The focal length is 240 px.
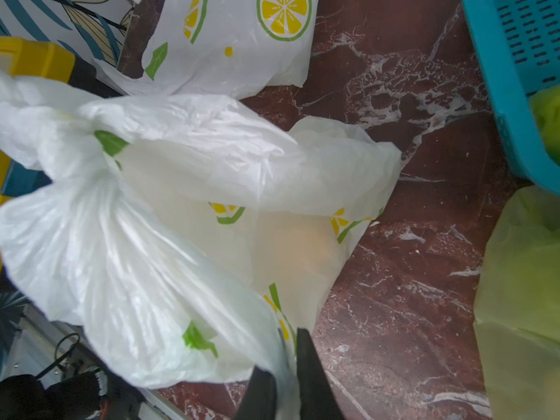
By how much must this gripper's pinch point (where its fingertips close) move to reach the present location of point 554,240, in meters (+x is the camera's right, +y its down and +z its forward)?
(0.194, -0.029, 0.068)

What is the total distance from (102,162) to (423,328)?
29.6cm

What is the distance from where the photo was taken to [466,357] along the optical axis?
226 millimetres

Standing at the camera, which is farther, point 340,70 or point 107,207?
point 340,70

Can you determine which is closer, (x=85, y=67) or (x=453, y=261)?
(x=453, y=261)

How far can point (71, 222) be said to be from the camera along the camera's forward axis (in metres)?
0.08

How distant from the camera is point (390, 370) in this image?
0.25 metres

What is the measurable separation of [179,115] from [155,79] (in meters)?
0.32

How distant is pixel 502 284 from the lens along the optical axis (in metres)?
0.19

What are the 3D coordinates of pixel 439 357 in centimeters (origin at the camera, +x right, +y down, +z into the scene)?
(16.1, 13.9, 23.4)

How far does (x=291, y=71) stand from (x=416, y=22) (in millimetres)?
165

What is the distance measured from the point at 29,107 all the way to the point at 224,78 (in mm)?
261

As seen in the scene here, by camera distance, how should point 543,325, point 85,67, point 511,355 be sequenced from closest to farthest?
point 543,325 < point 511,355 < point 85,67

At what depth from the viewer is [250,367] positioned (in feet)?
0.28

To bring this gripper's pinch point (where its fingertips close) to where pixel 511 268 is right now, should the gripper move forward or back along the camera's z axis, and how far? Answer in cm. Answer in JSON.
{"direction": "forward", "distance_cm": 9.1}

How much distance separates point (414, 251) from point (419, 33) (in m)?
0.25

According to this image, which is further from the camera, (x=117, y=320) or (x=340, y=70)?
(x=340, y=70)

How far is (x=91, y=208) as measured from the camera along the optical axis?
3.19 inches

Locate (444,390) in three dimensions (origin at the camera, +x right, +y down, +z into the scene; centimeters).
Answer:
(16.2, 16.5, 22.9)

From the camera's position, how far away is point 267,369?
0.07 metres

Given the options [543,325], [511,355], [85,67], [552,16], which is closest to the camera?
[543,325]

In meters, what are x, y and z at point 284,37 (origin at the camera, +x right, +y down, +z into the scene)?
(0.006, -0.195, 0.284)

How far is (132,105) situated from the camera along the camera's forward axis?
3.85 inches

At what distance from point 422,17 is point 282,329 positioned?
0.37 m

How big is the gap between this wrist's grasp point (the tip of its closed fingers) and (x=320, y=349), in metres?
0.22

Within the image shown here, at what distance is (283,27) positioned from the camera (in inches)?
11.01

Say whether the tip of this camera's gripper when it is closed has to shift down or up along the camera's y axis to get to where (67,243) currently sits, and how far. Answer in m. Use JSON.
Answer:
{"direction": "up", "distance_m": 0.039}
